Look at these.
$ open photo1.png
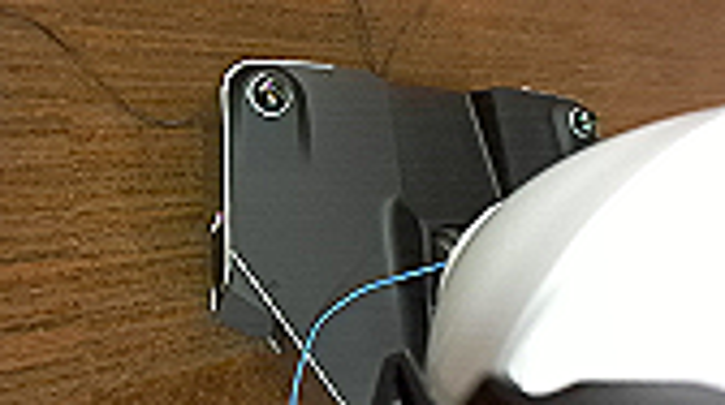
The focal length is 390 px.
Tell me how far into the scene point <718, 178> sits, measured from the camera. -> 12.1 centimetres
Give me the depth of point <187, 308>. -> 62.3 centimetres
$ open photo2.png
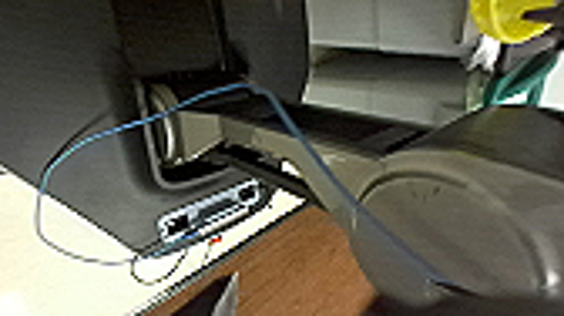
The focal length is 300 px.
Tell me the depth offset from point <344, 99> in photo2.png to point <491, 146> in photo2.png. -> -82.6 centimetres
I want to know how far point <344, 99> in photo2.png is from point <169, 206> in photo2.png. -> 66.2 centimetres
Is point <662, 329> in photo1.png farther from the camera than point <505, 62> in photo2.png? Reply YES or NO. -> NO
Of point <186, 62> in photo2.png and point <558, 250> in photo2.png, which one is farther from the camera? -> Point <186, 62> in photo2.png
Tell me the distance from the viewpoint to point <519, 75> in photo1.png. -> 97.0 centimetres
